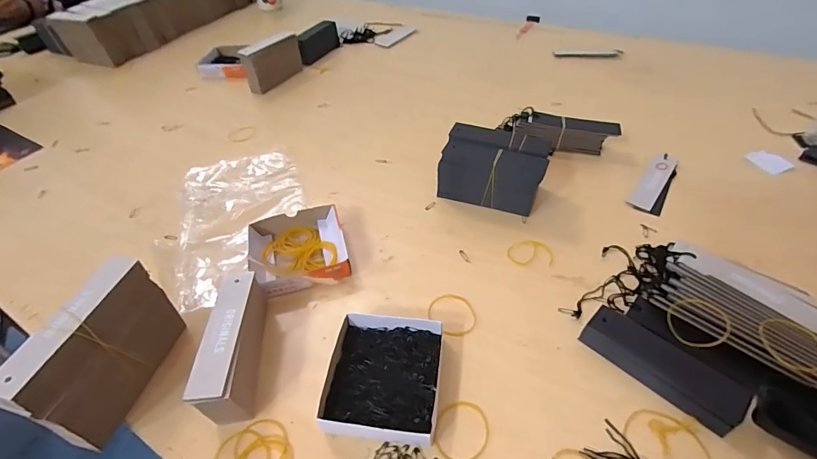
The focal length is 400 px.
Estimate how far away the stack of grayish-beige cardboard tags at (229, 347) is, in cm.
37.0
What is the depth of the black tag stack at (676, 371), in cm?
35.1
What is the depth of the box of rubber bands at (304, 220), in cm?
47.3
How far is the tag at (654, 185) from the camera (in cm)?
53.7
